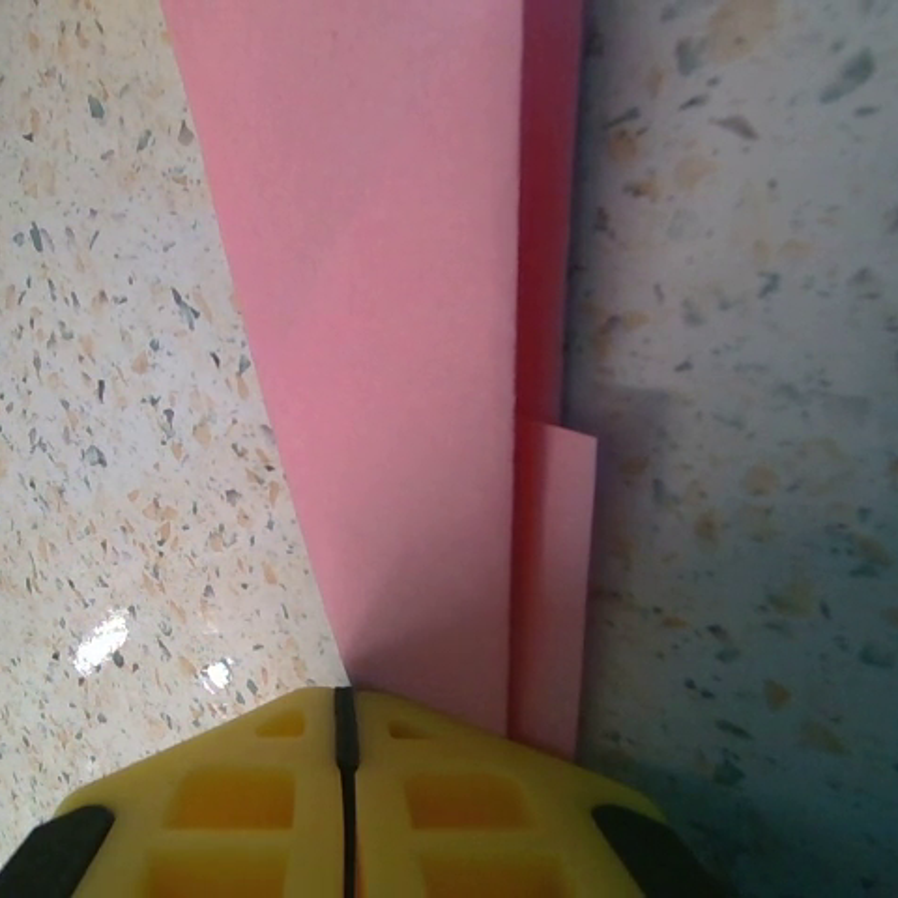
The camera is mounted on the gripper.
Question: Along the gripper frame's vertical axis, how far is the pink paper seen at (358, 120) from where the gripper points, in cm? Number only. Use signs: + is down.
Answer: -7.0

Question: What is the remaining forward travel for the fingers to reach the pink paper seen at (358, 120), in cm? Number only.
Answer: 1.3

